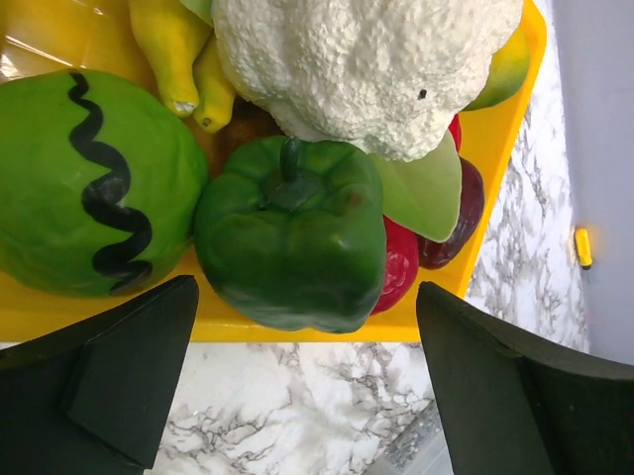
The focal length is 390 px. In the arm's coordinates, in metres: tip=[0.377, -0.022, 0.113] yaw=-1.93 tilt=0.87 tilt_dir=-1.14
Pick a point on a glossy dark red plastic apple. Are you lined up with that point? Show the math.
Glossy dark red plastic apple: at (434, 254)
Spot straight below the gripper: (303, 291)
Offset right in the image ≈ 0.135 m
Offset up in the image ≈ -0.023 m, ignoring height (the point only appears above the landing spot because of the viewpoint)
Image right, in the arm's axes = (cos(yaw), sin(yaw)) = (cos(-1.93), sin(-1.93)) = (-0.352, -0.936)
Image up, in the arm's axes = (-sin(yaw), cos(yaw)) = (0.936, -0.352)
Move = offset right × image right + offset up × image up = 0.135 × (-0.352, -0.936) + (-0.023) × (0.936, -0.352) = (-0.069, -0.118) m
Goal = tip + move = (0.377, -0.022) + (-0.069, -0.118) = (0.308, -0.140) m
Length of the move = √((-0.069)² + (-0.118)²) = 0.137 m
Lined up (within 0.02 m)? 0.137 ≥ 0.02, so no
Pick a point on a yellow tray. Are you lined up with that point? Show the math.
Yellow tray: at (53, 35)
Spot straight below the gripper: (303, 291)
Offset right in the image ≈ -0.054 m
Offset up in the image ≈ 0.098 m
Image right, in the arm's axes = (cos(yaw), sin(yaw)) = (cos(-1.93), sin(-1.93)) = (-0.352, -0.936)
Image up, in the arm's axes = (-sin(yaw), cos(yaw)) = (0.936, -0.352)
Move = offset right × image right + offset up × image up = -0.054 × (-0.352, -0.936) + 0.098 × (0.936, -0.352) = (0.111, 0.016) m
Goal = tip + move = (0.377, -0.022) + (0.111, 0.016) = (0.488, -0.006) m
Length of the move = √(0.111² + 0.016²) = 0.112 m
Lined up (within 0.02 m)? 0.112 ≥ 0.02, so no
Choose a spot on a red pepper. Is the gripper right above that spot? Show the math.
Red pepper: at (401, 264)
Spot straight below the gripper: (303, 291)
Offset right in the image ≈ 0.082 m
Offset up in the image ≈ -0.013 m, ignoring height (the point only appears above the landing spot because of the viewpoint)
Image right, in the arm's axes = (cos(yaw), sin(yaw)) = (cos(-1.93), sin(-1.93)) = (-0.352, -0.936)
Image up, in the arm's axes = (-sin(yaw), cos(yaw)) = (0.936, -0.352)
Move = offset right × image right + offset up × image up = 0.082 × (-0.352, -0.936) + (-0.013) × (0.936, -0.352) = (-0.041, -0.072) m
Goal = tip + move = (0.377, -0.022) + (-0.041, -0.072) = (0.336, -0.094) m
Length of the move = √((-0.041)² + (-0.072)²) = 0.083 m
Lined up (within 0.02 m)? 0.083 ≥ 0.02, so no
